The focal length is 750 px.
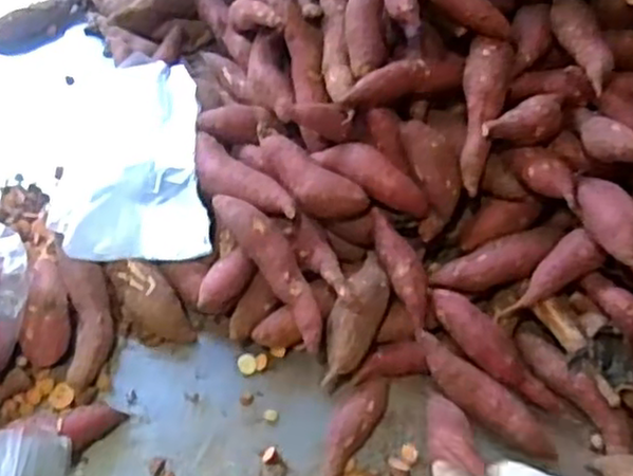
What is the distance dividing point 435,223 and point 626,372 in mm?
193

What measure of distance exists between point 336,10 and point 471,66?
146mm

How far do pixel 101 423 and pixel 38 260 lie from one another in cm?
18.3

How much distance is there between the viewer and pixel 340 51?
730 millimetres

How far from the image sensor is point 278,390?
70.5cm

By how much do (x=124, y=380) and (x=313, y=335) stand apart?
0.182m

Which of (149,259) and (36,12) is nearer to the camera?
(149,259)

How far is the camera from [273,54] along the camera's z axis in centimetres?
77.8

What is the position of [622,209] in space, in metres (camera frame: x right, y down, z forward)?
(0.252, -0.026, 0.660)

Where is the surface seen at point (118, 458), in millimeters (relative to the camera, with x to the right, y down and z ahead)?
(-172, 189, 663)

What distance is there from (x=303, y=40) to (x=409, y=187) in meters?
0.186

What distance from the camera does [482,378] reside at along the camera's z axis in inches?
27.08

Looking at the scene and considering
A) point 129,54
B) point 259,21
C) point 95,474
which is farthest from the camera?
point 129,54

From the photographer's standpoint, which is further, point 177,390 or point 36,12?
point 36,12

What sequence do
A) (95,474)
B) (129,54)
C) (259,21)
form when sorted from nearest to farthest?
(95,474), (259,21), (129,54)

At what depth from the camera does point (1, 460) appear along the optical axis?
61.1 centimetres

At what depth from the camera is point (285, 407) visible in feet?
2.283

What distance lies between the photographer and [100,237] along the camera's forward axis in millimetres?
704

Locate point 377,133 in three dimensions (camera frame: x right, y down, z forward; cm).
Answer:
(5.8, -10.2, 73.2)

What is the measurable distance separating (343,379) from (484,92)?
29.2 centimetres

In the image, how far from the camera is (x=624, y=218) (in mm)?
650

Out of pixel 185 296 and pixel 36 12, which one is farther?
pixel 36 12

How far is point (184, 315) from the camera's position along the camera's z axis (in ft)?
2.309
